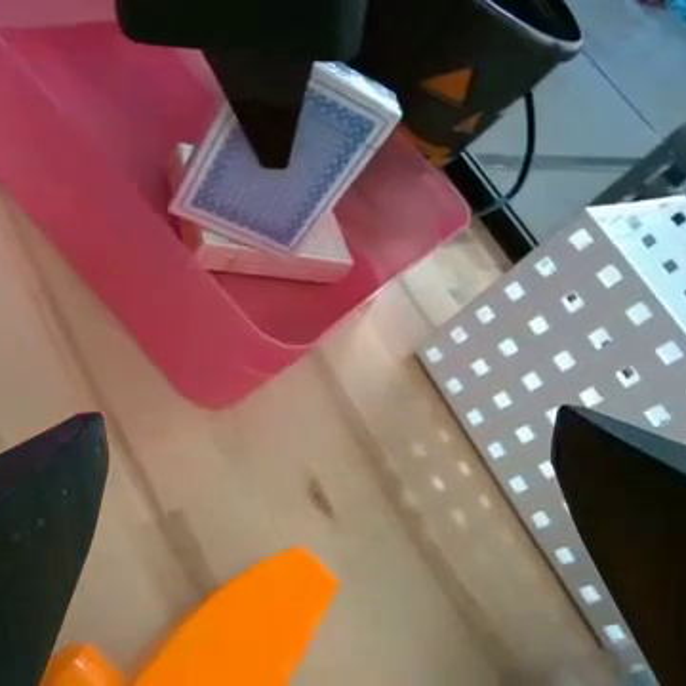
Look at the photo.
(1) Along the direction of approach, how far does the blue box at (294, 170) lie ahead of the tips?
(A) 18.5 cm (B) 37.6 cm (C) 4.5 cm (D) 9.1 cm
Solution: A
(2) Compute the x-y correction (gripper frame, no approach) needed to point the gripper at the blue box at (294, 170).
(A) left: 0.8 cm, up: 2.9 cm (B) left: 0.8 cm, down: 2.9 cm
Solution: A
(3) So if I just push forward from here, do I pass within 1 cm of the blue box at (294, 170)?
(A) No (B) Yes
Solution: A
